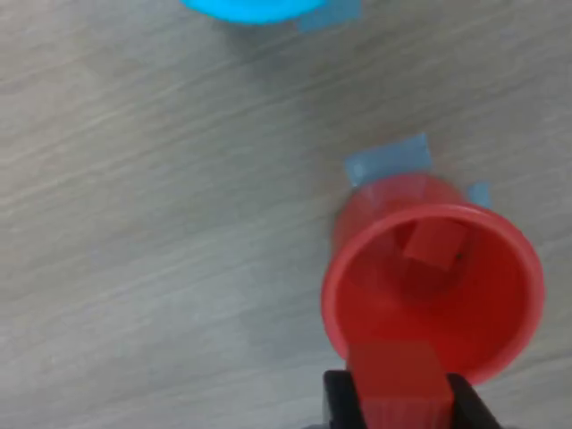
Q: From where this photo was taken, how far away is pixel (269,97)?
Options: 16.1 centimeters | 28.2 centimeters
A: 28.2 centimeters
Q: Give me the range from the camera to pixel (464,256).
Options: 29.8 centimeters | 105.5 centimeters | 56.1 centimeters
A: 29.8 centimeters
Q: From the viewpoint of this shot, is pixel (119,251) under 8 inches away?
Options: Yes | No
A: No
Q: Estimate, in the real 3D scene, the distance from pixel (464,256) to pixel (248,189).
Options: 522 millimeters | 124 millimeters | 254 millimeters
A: 124 millimeters
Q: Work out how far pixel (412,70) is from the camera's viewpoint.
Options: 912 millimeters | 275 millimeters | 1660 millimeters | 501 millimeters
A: 275 millimeters
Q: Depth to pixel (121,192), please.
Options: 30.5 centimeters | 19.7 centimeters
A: 30.5 centimeters
